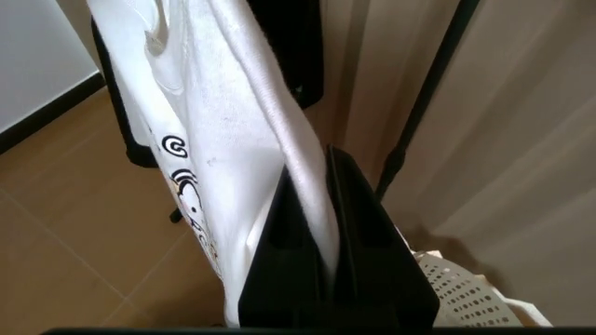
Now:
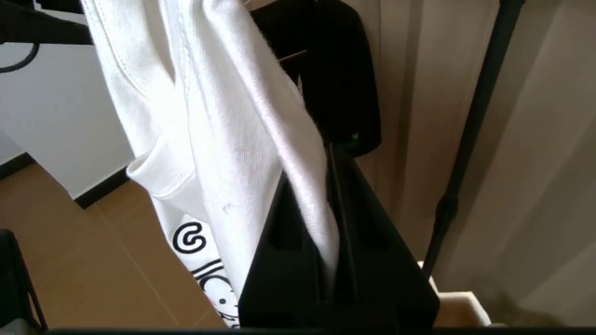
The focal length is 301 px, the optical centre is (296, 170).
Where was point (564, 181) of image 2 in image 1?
[480, 131]
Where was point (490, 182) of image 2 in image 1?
[421, 132]
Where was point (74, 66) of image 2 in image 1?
out of view
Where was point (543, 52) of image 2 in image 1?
[480, 14]
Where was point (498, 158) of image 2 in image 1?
[430, 111]
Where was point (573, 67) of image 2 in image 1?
[502, 30]
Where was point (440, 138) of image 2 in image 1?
[379, 91]
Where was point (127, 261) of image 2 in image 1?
[40, 233]
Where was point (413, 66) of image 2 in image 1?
[361, 18]
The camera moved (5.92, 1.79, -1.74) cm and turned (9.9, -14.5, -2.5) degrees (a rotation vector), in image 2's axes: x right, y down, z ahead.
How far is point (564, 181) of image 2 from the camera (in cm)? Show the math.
Match in image 1: (480, 131)
Lens distortion: too large to triangulate
Depth by eye ≈ 59.4 cm
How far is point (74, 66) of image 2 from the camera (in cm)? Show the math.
Match in image 1: out of view, so can't triangulate
Depth by eye ≈ 141.3 cm
